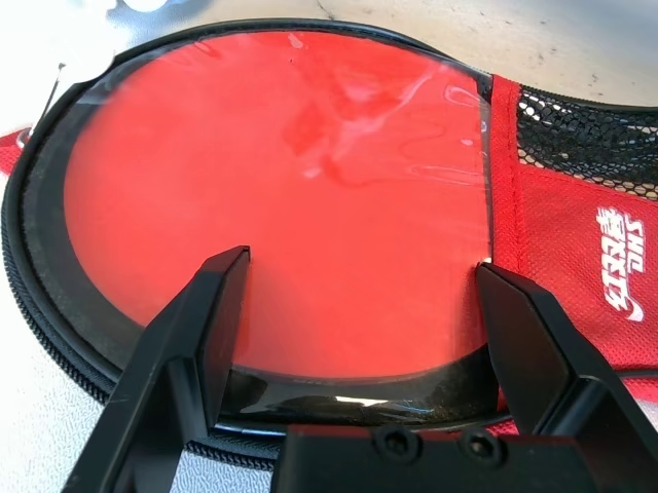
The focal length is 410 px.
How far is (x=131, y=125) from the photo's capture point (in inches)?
5.79

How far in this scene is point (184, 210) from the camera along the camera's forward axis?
0.135 m

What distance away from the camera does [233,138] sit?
152 millimetres

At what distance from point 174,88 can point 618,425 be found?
6.64 inches

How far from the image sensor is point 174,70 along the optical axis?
16.0 cm

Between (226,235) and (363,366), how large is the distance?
5.9 cm

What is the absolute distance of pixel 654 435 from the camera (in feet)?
0.221

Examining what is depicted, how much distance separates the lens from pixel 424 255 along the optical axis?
13.6 cm

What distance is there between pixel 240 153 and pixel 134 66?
59 mm

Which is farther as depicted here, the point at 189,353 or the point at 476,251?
the point at 476,251

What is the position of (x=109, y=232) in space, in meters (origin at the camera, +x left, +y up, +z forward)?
(0.070, 0.005, 0.129)

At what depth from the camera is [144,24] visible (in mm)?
205

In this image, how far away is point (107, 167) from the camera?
140mm

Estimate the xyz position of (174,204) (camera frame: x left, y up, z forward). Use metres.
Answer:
(0.052, 0.015, 0.136)

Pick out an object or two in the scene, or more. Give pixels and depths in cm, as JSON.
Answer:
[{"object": "ping-pong paddle", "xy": [299, 175], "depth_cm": 14.7}]

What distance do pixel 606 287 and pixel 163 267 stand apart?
0.507 ft

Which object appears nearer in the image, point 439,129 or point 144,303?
point 144,303

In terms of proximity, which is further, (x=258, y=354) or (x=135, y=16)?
(x=135, y=16)
